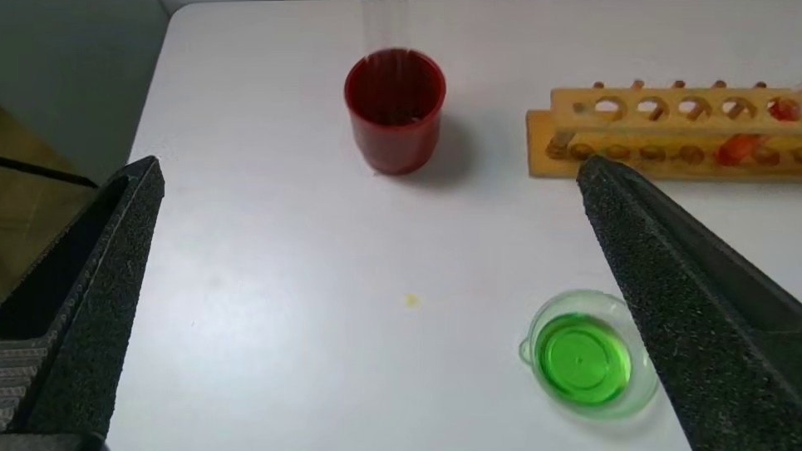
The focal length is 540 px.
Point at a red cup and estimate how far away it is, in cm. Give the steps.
Position in the image: (394, 82)
Edge pixels: (394, 49), (394, 174)
Apparent size = 174 - 49 = 125 px
Real size ≈ 11.0 cm
Depth = focal length × real size / apparent size = 540 × 11.0 / 125 = 47.5 cm
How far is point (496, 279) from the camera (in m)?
0.450
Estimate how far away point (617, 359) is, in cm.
40.7
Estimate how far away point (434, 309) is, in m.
0.445
